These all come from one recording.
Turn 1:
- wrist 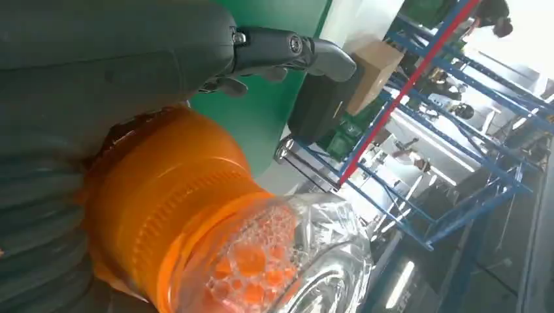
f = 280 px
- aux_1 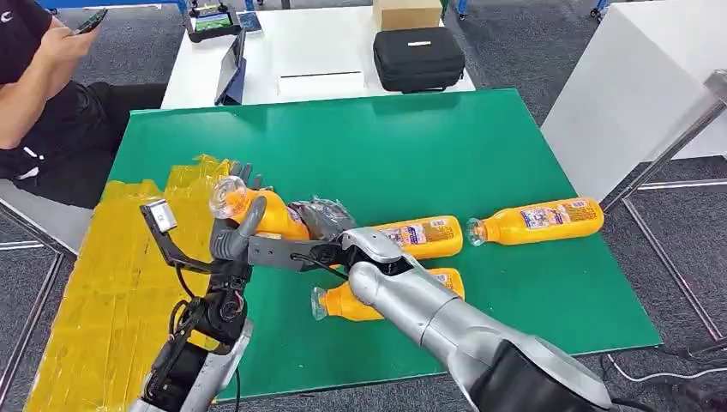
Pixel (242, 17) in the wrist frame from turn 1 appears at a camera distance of 0.415 m.
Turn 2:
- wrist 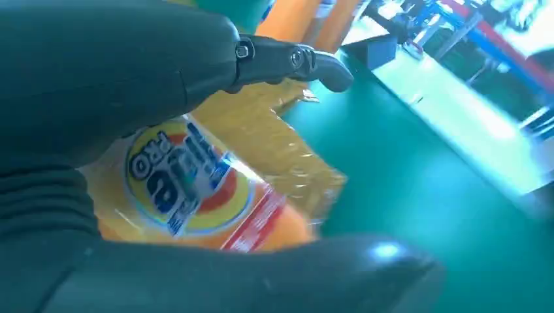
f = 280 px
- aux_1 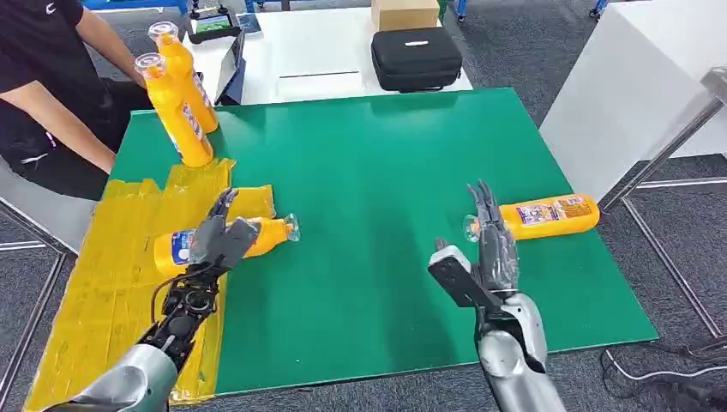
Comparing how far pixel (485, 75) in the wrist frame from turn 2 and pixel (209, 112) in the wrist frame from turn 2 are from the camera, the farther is pixel (485, 75) in the wrist frame from turn 2.
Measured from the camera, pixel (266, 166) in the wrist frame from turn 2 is 0.260 m away.
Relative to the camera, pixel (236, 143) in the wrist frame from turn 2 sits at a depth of 0.259 m.
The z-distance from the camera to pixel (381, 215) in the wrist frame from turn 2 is 0.294 m.
